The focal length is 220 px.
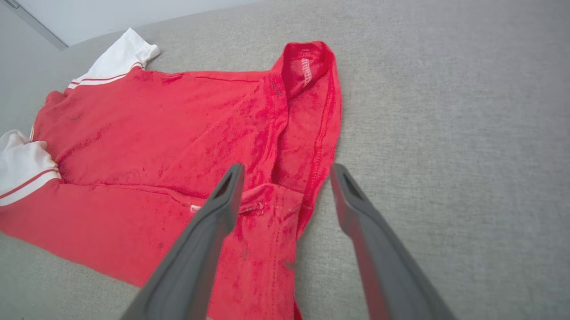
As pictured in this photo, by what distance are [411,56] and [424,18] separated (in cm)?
7.0

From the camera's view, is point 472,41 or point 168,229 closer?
point 168,229

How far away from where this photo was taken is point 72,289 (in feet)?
0.63

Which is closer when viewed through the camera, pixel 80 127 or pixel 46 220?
pixel 46 220

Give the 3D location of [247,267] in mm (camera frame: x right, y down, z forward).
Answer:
(-24, 75, 146)

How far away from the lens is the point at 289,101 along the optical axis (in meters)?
0.21

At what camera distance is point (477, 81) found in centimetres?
18.0

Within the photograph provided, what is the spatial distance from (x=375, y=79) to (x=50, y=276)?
37.6 centimetres

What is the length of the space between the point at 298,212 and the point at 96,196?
19.9 centimetres

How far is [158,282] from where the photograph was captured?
0.179ft

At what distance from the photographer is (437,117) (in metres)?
0.17

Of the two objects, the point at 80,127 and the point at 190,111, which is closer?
the point at 190,111

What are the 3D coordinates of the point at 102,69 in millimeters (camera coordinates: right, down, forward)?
(-288, -140, 334)

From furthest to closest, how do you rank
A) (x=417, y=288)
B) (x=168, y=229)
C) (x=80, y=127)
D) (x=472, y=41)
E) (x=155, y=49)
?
(x=155, y=49)
(x=80, y=127)
(x=472, y=41)
(x=168, y=229)
(x=417, y=288)

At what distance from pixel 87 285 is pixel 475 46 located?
42.7cm

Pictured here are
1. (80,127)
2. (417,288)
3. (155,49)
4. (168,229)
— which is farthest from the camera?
(155,49)

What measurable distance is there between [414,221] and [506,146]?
91 mm

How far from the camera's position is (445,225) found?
140 millimetres

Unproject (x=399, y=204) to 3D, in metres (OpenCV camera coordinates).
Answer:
(0.081, 0.033, 0.152)

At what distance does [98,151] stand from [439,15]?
1.365 ft

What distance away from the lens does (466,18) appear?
22.3cm

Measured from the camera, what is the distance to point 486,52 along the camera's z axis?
19.3 centimetres

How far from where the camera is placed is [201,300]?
0.06 meters
